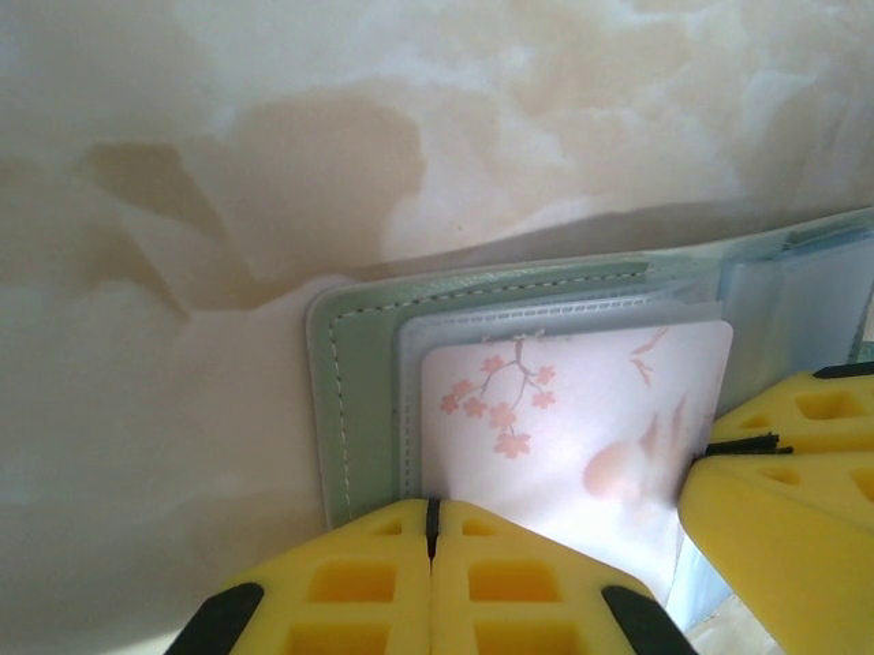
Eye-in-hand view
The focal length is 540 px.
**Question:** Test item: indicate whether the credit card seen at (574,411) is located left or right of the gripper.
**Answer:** For the credit card seen at (574,411), it's right.

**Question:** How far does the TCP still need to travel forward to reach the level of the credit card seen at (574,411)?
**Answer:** Around 0.01 m to go.

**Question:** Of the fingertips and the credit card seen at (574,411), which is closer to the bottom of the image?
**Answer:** The fingertips are nearer the bottom of the image than the credit card seen at (574,411).

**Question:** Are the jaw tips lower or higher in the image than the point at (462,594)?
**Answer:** The jaw tips are higher in the image.

